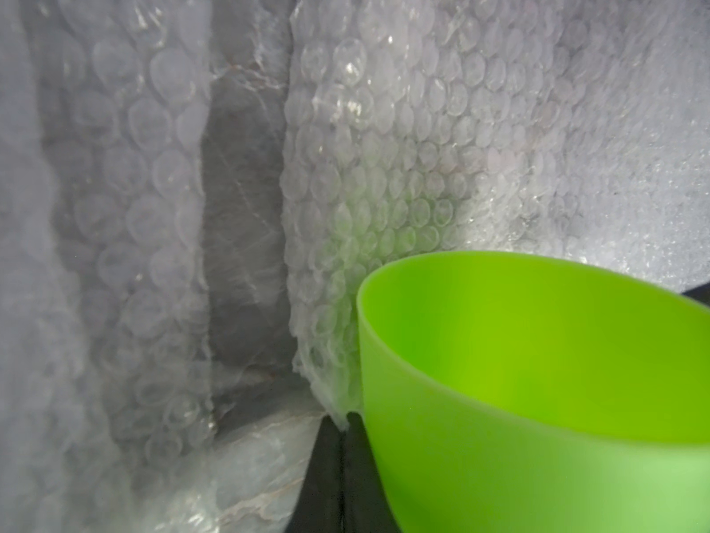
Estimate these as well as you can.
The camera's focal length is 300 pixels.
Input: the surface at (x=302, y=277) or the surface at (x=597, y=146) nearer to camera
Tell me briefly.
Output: I'd say the surface at (x=302, y=277).
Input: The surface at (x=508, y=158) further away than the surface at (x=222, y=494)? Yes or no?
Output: yes
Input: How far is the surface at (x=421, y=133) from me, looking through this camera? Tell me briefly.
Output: Depth: 0.104 m.
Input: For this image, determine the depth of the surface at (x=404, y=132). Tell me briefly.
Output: Estimated at 0.100 m.
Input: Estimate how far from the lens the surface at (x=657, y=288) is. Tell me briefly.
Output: It's roughly 0.095 m from the lens.
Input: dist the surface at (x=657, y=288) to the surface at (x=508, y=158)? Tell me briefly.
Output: Roughly 0.065 m in a straight line.
